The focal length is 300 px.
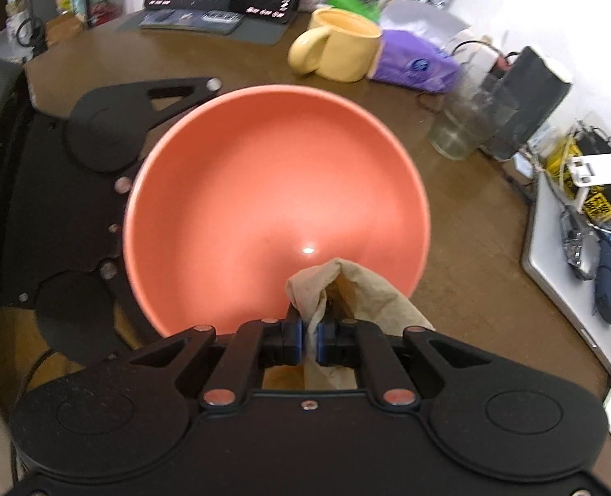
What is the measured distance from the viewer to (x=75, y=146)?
9.8cm

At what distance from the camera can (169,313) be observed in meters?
0.125

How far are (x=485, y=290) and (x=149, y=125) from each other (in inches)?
11.96

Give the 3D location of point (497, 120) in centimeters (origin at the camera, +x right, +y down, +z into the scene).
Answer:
(21.5, -14.1, 26.8)

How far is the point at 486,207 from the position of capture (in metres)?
0.317

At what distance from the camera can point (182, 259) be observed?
142 mm

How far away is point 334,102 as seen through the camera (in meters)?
0.127

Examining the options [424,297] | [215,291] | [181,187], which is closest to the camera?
[181,187]

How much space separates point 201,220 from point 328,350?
0.092 meters

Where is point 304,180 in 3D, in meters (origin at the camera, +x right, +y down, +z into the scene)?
(-0.001, -0.038, 0.169)

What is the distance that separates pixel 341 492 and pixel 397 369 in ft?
0.128

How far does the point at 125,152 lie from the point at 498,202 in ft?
1.287

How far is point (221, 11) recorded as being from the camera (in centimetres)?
39.4

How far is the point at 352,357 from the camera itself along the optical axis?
96 millimetres

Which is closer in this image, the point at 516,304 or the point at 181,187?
the point at 181,187

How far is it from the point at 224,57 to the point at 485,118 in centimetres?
33.9

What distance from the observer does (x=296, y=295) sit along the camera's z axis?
12.5 centimetres

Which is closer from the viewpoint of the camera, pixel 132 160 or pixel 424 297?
pixel 132 160

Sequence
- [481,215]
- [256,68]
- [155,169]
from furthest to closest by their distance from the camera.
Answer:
[256,68], [481,215], [155,169]

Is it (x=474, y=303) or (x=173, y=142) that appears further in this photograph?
(x=474, y=303)

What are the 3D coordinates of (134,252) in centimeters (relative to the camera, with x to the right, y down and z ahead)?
(-6.8, 0.2, 10.7)

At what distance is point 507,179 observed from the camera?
1.175ft
